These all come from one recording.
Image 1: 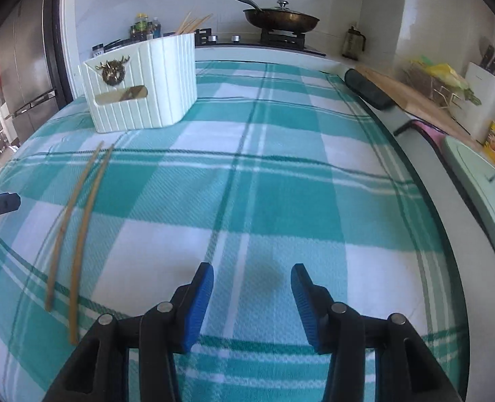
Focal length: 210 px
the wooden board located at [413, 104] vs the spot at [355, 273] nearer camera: The spot at [355, 273]
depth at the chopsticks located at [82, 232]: 139 millimetres
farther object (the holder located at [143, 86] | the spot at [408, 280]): The holder located at [143, 86]
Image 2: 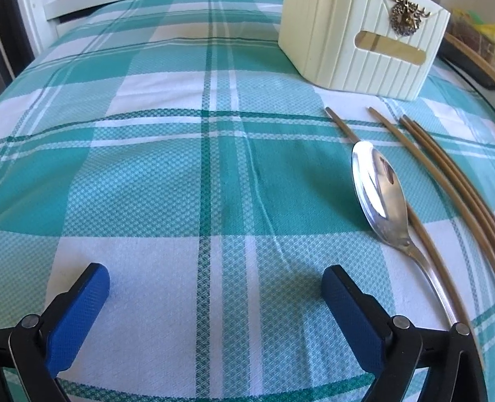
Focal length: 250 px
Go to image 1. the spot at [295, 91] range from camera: 376 millimetres
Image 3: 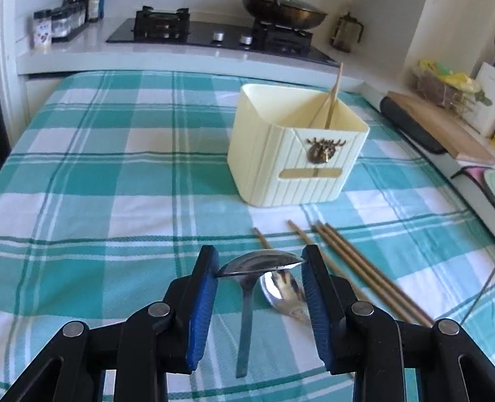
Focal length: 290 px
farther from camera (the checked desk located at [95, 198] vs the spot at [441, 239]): The spot at [441, 239]
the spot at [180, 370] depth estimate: 66 millimetres
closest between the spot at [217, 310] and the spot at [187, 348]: The spot at [187, 348]
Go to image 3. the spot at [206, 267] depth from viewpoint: 98 millimetres
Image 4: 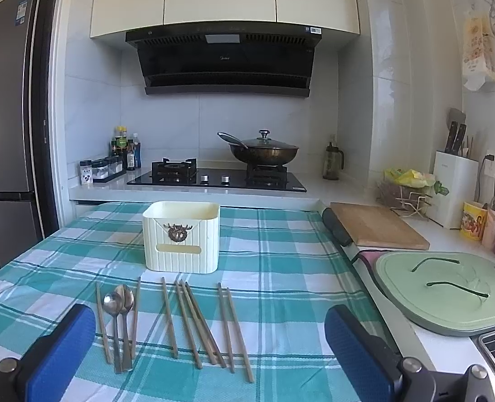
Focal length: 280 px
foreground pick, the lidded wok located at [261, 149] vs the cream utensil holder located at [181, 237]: The cream utensil holder
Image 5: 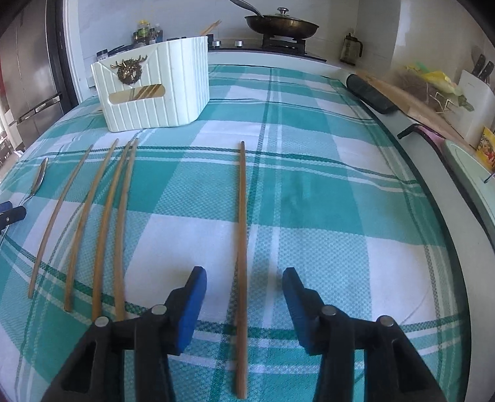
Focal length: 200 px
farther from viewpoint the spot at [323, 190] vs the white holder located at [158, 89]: The white holder located at [158, 89]
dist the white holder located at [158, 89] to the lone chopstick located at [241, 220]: 204 millimetres
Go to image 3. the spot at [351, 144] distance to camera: 358 millimetres
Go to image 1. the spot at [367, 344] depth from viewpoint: 58 millimetres
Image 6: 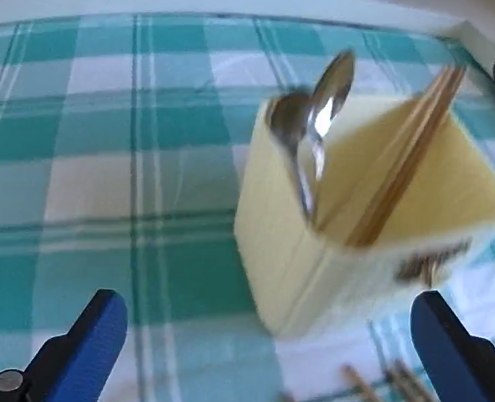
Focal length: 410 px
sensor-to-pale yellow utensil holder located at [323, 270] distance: 212 millimetres
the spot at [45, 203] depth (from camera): 335 millimetres
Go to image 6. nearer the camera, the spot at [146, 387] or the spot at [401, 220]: The spot at [146, 387]
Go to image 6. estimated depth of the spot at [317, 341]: 295 millimetres
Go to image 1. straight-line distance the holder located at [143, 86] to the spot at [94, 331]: 260 millimetres
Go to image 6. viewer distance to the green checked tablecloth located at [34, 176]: 351 millimetres
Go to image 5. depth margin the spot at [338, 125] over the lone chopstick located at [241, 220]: 129 millimetres
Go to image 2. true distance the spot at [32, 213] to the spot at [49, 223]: 17 millimetres
